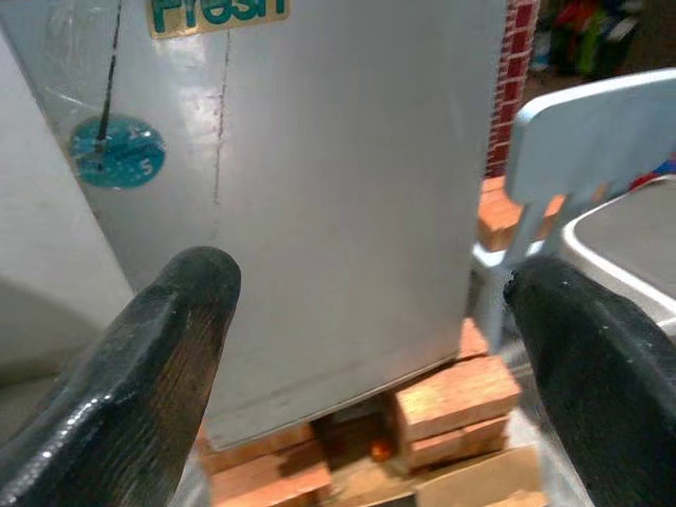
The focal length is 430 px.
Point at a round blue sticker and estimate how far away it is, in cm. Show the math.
Position in the image: (118, 155)
Edge pixels: (113, 187), (120, 116)
Size in the image = √((120 - 113)² + (187 - 116)²) = 71 px
Actual size ≈ 6.4 cm
Distance = focal length × actual size / size in the image = 430 × 6.4 / 71 = 38.8 cm
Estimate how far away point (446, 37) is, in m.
0.417
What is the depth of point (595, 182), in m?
0.708
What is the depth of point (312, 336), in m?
0.572
